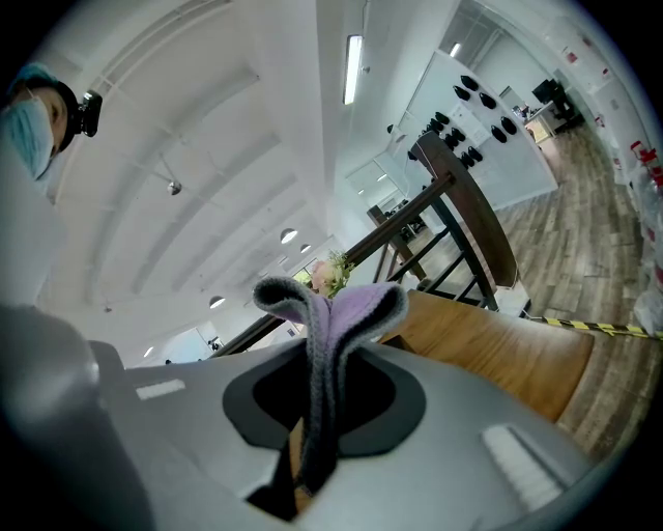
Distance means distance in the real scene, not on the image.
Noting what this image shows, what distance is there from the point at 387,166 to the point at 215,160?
4103 millimetres

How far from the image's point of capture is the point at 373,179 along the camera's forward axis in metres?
3.769

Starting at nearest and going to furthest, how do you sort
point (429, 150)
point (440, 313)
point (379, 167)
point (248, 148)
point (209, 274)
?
point (440, 313) → point (429, 150) → point (248, 148) → point (379, 167) → point (209, 274)

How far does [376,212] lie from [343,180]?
76.58 inches

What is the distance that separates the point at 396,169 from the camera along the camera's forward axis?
3.580 metres

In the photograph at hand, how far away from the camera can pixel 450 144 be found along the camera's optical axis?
7.039 ft

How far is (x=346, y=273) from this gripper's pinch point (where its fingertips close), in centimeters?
36.0

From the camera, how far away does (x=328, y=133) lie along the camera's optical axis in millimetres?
1715

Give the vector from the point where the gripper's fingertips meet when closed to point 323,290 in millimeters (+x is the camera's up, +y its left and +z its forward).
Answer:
(-28, 7, 357)

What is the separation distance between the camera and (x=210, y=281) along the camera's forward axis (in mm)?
5329

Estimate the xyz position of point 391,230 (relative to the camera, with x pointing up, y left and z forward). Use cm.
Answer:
(16.7, -31.7, 75.7)

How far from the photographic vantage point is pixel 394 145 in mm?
3206

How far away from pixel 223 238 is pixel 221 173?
223.3cm

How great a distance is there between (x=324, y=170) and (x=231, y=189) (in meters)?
2.612

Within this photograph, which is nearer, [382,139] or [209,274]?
[382,139]

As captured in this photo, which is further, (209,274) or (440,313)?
(209,274)

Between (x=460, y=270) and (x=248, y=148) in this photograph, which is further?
(x=248, y=148)

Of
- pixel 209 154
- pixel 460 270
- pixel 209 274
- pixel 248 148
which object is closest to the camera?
pixel 460 270

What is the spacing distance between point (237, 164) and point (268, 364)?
14.159ft

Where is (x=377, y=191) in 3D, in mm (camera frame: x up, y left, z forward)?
(1889, -1283, 3800)

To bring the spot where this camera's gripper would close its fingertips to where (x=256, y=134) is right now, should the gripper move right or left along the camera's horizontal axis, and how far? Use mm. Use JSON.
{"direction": "left", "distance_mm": 1540}

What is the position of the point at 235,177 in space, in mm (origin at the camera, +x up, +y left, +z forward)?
(2119, 2290, 3277)

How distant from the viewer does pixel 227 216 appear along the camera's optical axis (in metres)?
4.033

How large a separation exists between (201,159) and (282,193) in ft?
8.601

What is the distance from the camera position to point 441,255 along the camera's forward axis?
270.5 cm

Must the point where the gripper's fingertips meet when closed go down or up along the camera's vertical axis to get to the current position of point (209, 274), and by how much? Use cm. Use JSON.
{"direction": "down", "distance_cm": 35.1}

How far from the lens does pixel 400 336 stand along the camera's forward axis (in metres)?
0.305
